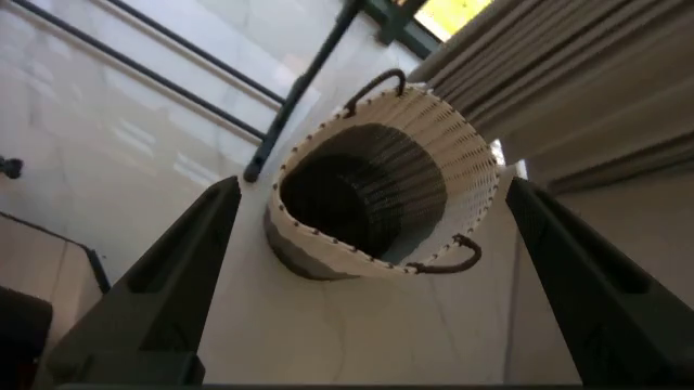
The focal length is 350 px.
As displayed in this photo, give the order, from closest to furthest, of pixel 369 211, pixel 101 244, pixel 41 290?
pixel 41 290, pixel 101 244, pixel 369 211

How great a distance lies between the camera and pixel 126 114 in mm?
829

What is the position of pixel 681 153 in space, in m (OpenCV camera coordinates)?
(1.038, -0.127, 1.065)

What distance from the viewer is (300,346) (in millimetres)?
868

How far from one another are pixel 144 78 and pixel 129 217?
354 millimetres

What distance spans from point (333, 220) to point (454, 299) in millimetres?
497

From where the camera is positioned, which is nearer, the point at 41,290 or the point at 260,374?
the point at 41,290

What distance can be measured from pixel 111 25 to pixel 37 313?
0.71m

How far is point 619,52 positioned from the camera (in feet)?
3.02

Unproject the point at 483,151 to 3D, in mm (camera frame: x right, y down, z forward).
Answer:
(307, -97, 779)

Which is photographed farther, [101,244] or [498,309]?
[498,309]

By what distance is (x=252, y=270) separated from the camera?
864 millimetres

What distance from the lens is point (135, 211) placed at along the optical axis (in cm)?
78.5

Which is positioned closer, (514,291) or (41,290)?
(41,290)

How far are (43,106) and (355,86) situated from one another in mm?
825

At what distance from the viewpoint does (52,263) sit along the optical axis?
0.53 m

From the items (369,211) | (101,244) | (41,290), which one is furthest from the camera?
(369,211)

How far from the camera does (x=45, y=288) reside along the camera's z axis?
516 millimetres

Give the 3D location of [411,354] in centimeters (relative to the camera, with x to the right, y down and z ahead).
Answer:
(19.0, 46.2, 100.1)

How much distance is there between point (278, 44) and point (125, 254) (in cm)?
71.7

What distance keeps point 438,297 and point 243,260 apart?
0.62 meters

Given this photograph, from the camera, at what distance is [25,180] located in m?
0.71

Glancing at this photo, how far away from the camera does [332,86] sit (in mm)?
1119
